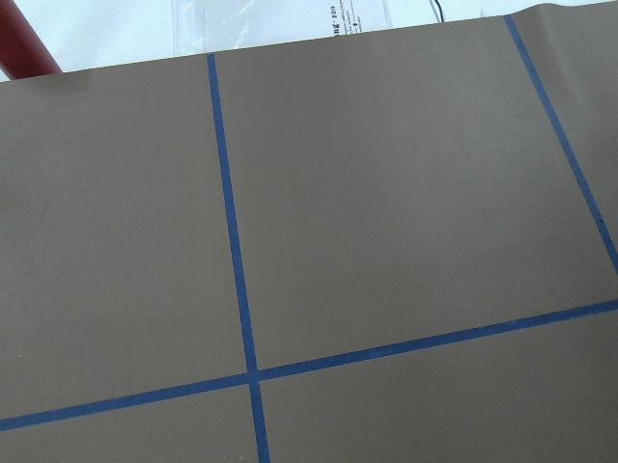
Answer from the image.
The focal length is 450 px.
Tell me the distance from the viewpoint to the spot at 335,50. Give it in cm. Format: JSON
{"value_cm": 57.8}

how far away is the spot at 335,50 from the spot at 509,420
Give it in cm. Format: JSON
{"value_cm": 46.7}

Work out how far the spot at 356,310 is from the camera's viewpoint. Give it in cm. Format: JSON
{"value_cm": 45.9}

